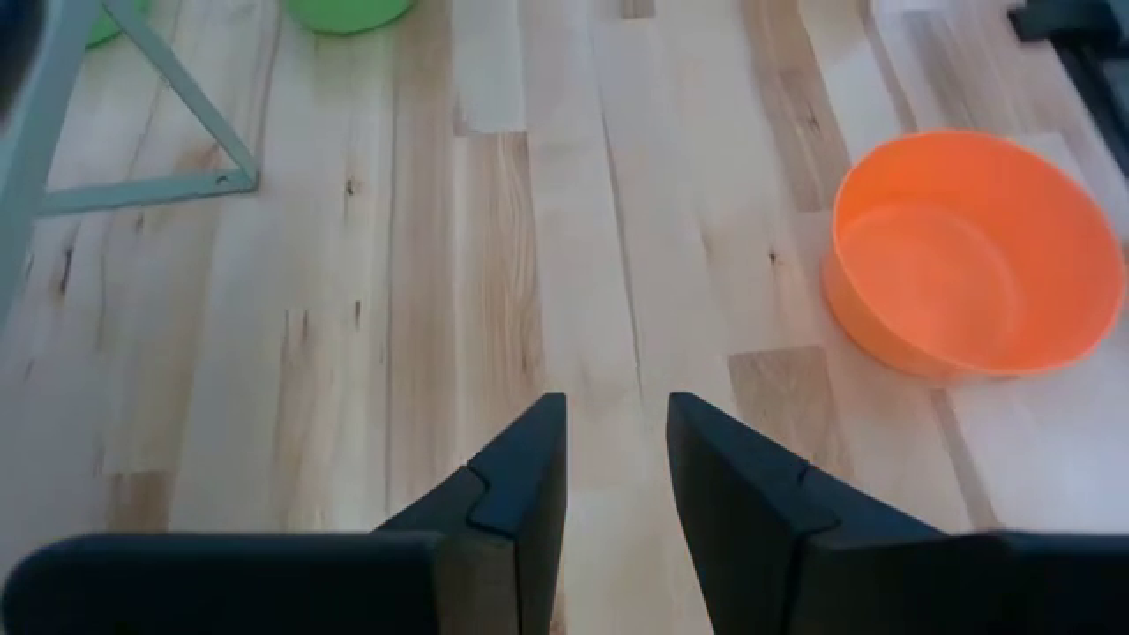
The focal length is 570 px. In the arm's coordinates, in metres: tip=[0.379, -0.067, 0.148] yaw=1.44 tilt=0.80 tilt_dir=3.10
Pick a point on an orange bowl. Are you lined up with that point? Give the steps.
Orange bowl: at (974, 267)
Spot straight below the gripper: (624, 519)
Error right in the image ≈ 0.182 m
Error up in the image ≈ 0.120 m
Image right, in the arm's axes = (cos(yaw), sin(yaw)) = (cos(1.44), sin(1.44)) = (0.130, 0.991)
Image up, in the arm's axes = (-sin(yaw), cos(yaw)) = (-0.991, 0.130)
Move = error right · image right + error up · image up = 0.182 · (0.130, 0.991) + 0.120 · (-0.991, 0.130) = (-0.095, 0.196) m
Target = tip + move = (0.379, -0.067) + (-0.095, 0.196) = (0.284, 0.129) m
Distance to move = √((-0.095)² + 0.196²) = 0.218 m
Lined up (within 0.02 m)? 0.218 ≥ 0.02, so no
